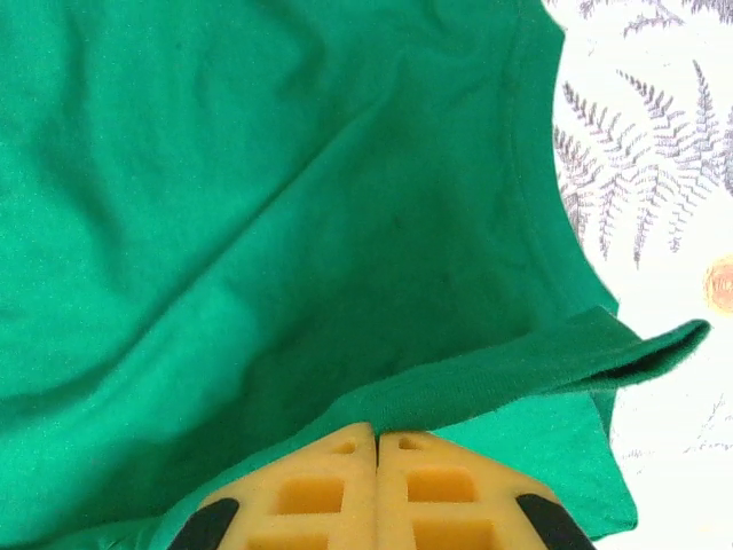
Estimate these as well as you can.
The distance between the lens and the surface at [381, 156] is 8 inches.
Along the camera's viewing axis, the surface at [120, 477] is 8 inches out.
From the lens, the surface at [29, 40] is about 7 inches away.
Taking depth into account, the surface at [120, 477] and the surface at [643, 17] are 13 inches apart.
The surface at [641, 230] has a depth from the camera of 9 inches.
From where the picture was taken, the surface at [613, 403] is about 9 inches away.
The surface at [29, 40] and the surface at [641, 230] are 12 inches apart.
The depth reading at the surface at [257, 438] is 8 inches.
